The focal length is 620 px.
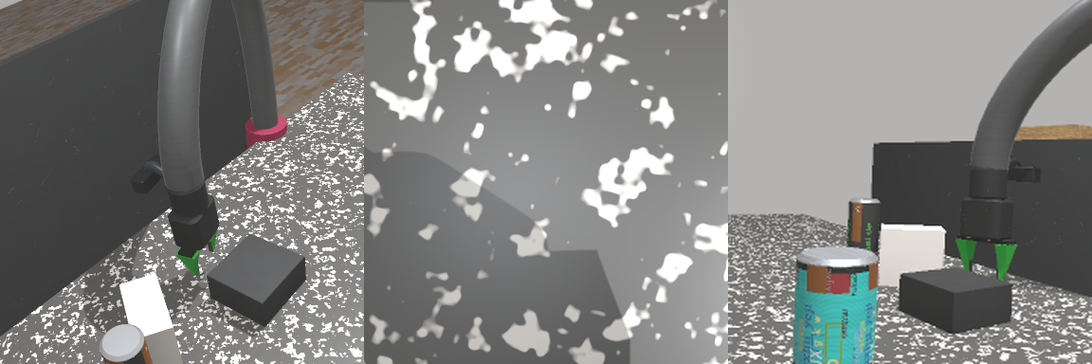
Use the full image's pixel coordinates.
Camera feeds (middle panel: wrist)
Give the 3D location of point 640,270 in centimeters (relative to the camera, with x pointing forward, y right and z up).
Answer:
(17.4, 2.7, -2.5)

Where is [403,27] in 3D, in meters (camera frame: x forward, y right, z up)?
(0.176, -0.039, 0.042)

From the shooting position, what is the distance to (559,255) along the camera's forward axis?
0.176 meters

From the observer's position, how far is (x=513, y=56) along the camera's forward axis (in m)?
0.174

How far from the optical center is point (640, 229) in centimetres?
17.3

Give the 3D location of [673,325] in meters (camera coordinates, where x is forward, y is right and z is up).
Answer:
(0.174, 0.036, -0.041)

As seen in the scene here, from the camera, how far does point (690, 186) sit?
172 millimetres

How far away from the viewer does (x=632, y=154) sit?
173 mm

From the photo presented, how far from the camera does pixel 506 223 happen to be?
0.579ft

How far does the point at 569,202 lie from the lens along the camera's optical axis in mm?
175

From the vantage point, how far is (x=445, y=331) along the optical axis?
179 millimetres

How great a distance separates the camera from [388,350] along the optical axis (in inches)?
7.13
